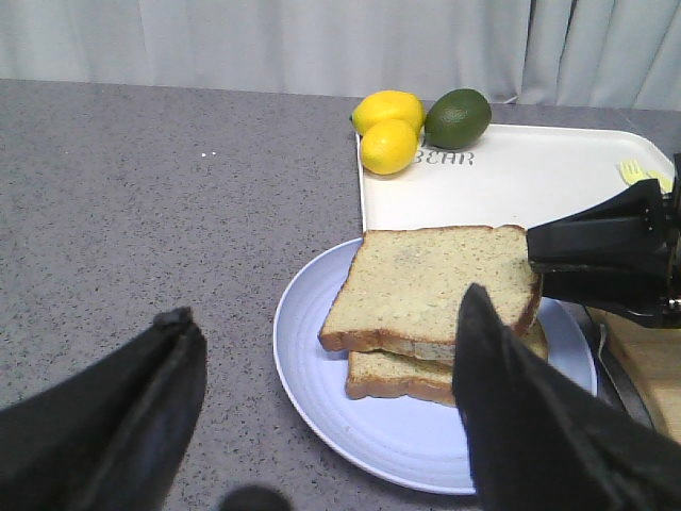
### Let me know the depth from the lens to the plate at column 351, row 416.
About 348 millimeters.

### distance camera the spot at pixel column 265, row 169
About 587 millimeters from the camera.

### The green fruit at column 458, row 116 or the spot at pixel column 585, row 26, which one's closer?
Should be the green fruit at column 458, row 116.

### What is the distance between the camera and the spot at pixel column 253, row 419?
343 millimeters from the camera.

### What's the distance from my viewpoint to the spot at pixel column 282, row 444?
About 334 millimeters from the camera.

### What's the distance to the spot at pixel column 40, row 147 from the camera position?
Roughly 593 millimeters from the viewpoint.

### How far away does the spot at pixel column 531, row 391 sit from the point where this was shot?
That's 83 millimeters.

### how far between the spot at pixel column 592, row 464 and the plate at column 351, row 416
I'd say 295 millimeters.

